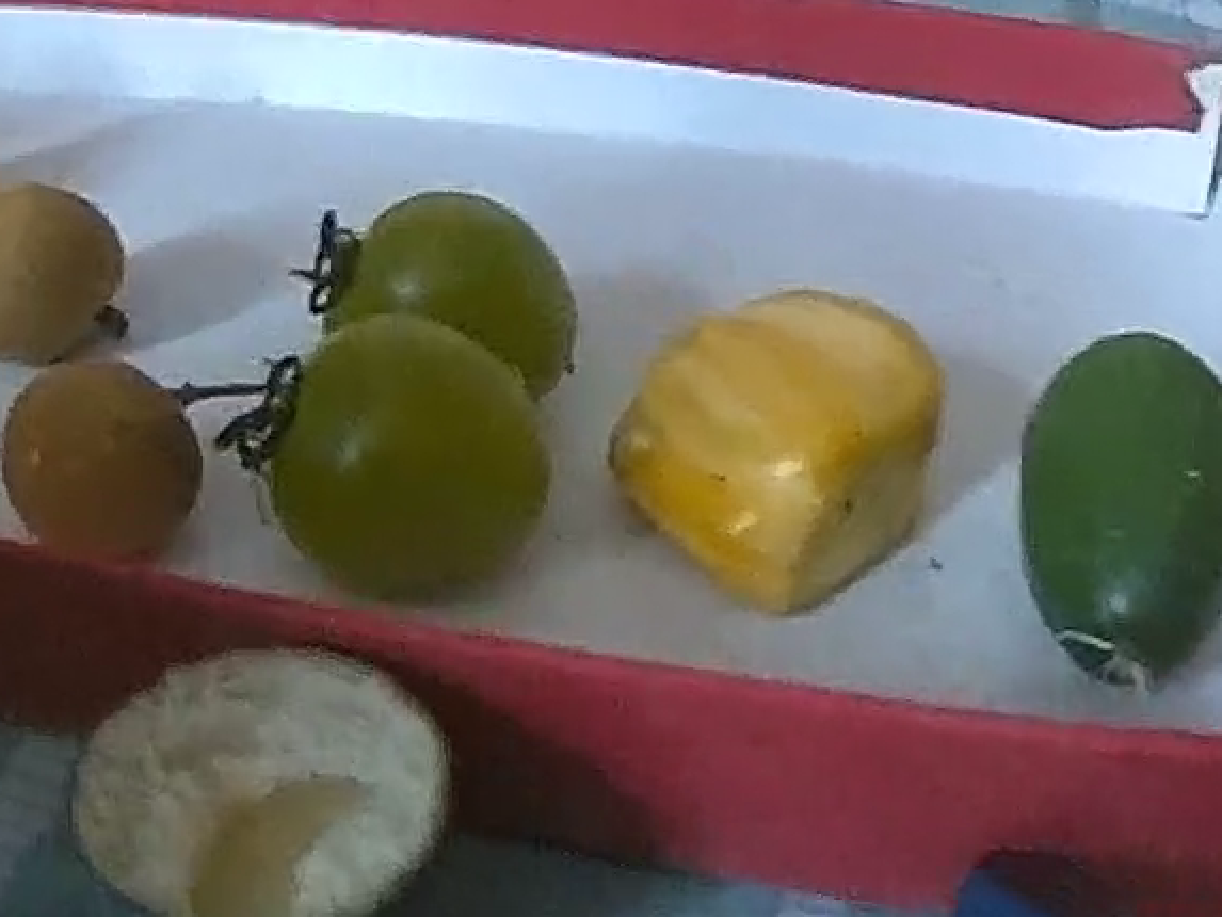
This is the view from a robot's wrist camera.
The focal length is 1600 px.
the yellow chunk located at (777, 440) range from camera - 8in.
